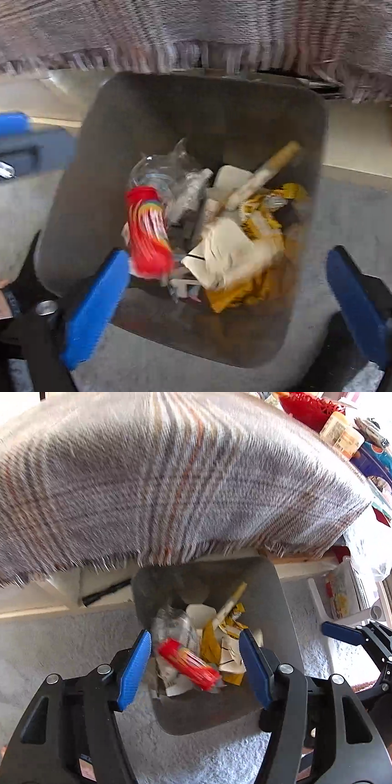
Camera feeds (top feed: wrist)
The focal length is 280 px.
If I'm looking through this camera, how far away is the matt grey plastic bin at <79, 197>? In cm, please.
Around 23.2 cm.

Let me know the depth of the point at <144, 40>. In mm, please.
183 mm.

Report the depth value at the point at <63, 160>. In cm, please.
Its depth is about 12.3 cm.

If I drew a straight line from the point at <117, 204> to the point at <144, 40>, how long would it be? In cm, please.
Approximately 16.5 cm.

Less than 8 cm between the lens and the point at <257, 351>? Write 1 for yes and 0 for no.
0

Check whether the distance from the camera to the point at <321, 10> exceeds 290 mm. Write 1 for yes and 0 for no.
0

